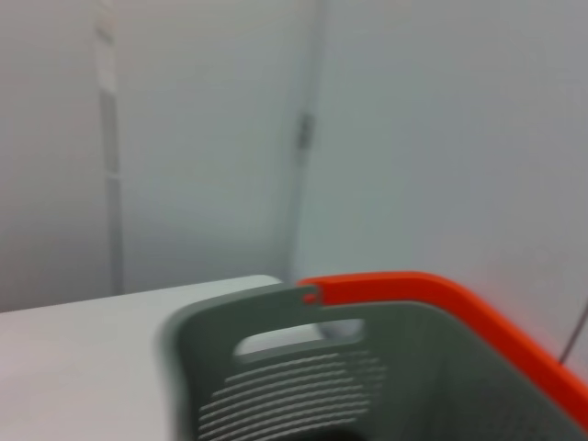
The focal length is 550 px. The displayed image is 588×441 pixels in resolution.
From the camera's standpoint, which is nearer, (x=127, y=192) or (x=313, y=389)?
(x=313, y=389)

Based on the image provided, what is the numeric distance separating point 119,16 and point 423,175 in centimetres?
36.8

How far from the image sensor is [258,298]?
403 millimetres

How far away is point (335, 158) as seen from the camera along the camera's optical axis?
62.4 centimetres

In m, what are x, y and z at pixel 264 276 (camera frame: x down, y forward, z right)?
(0.073, 0.771, -0.049)

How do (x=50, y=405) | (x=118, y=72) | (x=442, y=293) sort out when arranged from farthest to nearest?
(x=118, y=72) > (x=50, y=405) > (x=442, y=293)

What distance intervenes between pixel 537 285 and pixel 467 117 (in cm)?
13.7

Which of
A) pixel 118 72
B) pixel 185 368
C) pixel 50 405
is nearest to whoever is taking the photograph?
pixel 185 368

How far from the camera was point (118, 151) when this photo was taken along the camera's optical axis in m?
0.689

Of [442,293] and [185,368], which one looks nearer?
[185,368]

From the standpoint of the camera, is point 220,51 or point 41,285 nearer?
point 220,51

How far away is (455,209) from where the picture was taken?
0.461 m

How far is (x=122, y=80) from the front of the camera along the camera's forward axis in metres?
0.642

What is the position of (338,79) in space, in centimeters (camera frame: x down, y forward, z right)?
(-15.5, 59.9, 4.2)

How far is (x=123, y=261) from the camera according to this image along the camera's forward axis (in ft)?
2.552

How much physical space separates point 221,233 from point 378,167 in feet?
1.045

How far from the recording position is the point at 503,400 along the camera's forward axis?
1.376ft

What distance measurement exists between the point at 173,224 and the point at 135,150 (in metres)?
0.123

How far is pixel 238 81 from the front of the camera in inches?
26.54

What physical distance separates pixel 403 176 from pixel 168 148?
32.6cm

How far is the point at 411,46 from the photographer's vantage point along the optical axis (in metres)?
0.485

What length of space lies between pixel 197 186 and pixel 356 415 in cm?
37.4

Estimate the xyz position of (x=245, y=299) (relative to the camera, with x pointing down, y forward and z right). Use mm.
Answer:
(54, 396, -38)
